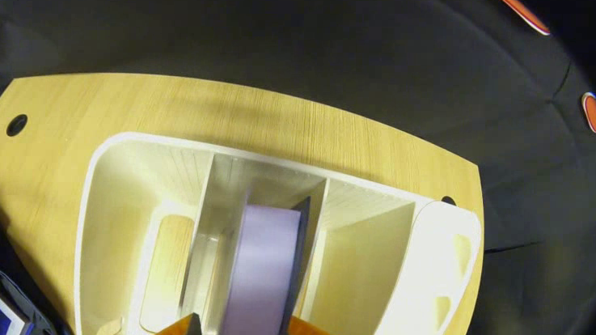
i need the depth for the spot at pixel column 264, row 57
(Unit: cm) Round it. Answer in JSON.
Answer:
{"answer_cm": 31}
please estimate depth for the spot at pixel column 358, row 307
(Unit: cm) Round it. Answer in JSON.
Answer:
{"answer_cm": 21}
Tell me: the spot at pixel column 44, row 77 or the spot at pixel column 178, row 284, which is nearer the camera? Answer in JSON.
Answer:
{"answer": "spot at pixel column 178, row 284"}
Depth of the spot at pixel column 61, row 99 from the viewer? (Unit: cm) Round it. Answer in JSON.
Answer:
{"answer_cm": 32}
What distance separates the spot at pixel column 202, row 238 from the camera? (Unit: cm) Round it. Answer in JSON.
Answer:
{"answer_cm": 29}
